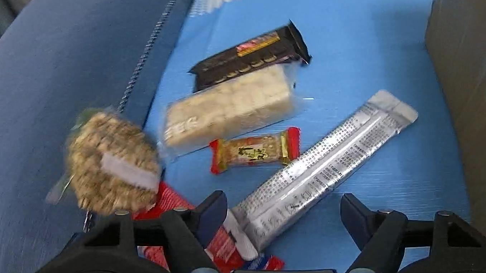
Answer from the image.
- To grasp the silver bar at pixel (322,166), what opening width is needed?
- around 0.032 m
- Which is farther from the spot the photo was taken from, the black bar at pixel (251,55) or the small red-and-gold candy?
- the black bar
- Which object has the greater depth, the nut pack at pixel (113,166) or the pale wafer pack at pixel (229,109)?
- the pale wafer pack
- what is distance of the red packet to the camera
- around 0.166 m
